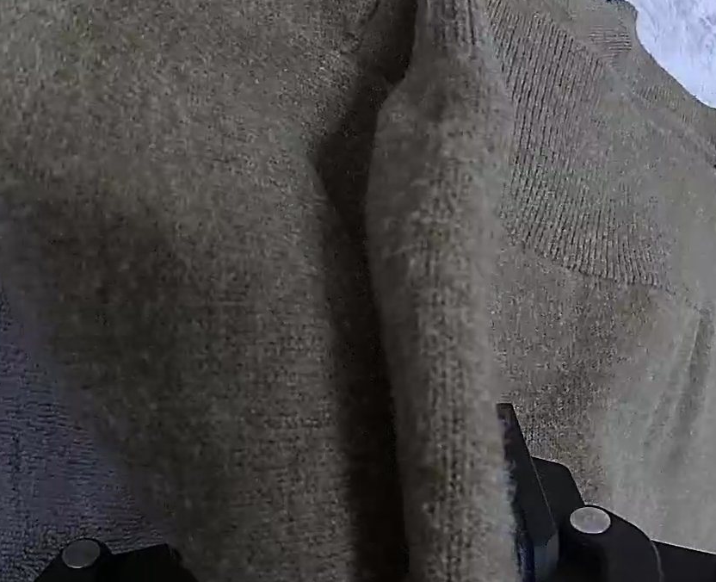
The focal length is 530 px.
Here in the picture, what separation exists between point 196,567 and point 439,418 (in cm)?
4.5

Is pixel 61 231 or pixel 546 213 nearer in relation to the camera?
pixel 61 231

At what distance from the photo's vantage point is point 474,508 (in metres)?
0.07

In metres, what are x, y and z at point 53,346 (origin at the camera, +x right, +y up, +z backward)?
(-0.046, -0.008, -0.071)

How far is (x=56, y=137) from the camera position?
0.221 feet

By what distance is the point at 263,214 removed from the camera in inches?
3.48

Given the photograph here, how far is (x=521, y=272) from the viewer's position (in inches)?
5.09

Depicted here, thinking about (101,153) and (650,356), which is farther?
(650,356)

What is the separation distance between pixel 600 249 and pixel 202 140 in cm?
11.9

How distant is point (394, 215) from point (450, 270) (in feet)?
0.05

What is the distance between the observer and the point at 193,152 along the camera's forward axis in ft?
0.27

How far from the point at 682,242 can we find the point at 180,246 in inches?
7.63

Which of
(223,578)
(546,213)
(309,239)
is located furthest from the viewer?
(546,213)

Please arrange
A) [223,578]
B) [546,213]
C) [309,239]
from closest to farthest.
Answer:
[223,578]
[309,239]
[546,213]

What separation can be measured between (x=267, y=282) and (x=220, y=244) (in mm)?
10

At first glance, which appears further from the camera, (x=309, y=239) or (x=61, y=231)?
(x=309, y=239)

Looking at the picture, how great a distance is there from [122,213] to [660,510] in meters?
0.23

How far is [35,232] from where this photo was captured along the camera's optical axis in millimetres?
67

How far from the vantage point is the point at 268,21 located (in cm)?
9.5

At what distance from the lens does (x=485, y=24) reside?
115mm

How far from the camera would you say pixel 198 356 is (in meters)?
0.08

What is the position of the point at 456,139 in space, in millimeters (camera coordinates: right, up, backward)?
(19, 30, -100)

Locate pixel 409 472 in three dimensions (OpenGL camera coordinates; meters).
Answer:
(0.007, -0.027, -0.077)
